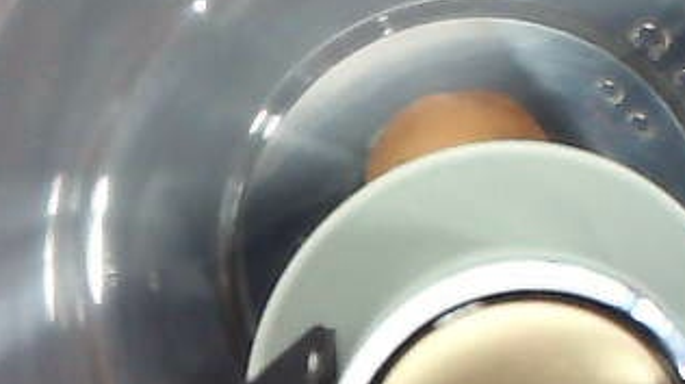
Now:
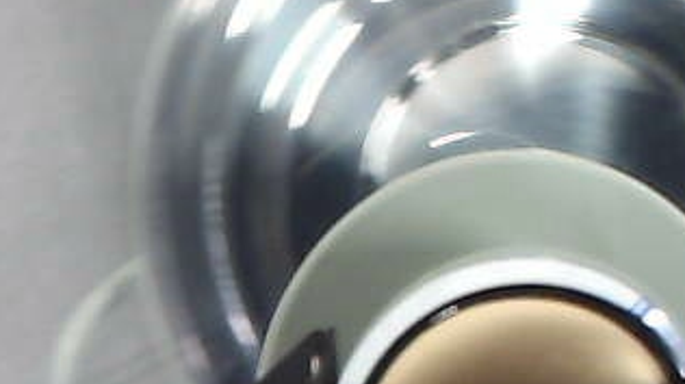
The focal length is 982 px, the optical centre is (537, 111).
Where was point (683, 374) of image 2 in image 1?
moved
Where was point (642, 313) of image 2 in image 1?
moved
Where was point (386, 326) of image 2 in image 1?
moved
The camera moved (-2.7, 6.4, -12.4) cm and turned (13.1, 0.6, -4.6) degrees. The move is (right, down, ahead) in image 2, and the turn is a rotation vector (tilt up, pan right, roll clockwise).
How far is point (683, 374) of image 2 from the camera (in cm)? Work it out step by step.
Match in image 1: it moved, so can't triangulate
Depth by eye ≈ 11.0 cm
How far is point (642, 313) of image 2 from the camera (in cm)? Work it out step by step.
Match in image 1: it moved, so can't triangulate
Depth by eye ≈ 11.2 cm
